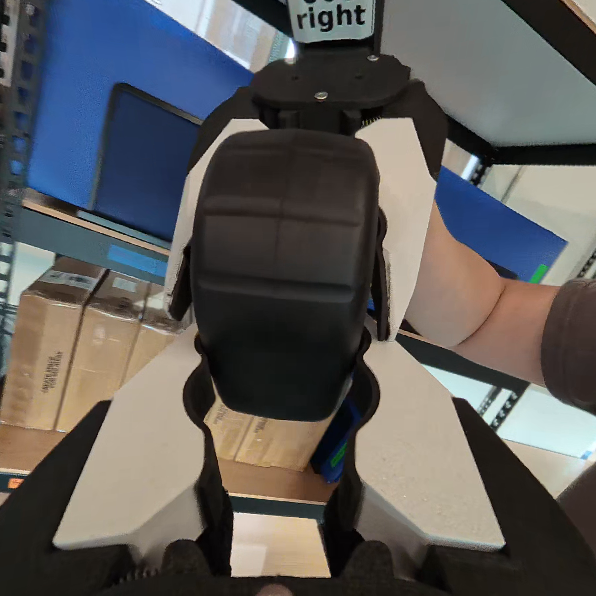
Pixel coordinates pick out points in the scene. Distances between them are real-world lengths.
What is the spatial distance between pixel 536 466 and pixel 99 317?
223.3cm

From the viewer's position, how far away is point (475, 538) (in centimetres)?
5.8

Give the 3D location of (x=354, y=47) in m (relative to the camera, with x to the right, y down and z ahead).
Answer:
(0.027, -0.121, 0.205)

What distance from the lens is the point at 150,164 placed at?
60.2 cm

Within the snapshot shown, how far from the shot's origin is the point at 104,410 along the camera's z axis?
0.084 meters

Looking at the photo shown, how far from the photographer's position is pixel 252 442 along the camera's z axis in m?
0.933

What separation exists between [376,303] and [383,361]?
0.85 inches

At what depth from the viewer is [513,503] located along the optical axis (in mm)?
64

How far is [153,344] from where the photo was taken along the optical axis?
2.605 ft

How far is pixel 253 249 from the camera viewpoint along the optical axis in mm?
96

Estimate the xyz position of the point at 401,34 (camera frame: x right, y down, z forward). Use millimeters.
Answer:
(235, -591, 963)

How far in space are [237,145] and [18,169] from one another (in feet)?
1.940

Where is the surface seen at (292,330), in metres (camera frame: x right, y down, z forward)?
(-0.002, 0.010, 0.101)

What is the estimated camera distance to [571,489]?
0.326 meters

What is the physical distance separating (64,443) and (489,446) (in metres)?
0.091

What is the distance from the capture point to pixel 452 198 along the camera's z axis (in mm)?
775

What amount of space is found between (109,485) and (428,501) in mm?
61

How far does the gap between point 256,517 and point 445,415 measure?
165.6 centimetres
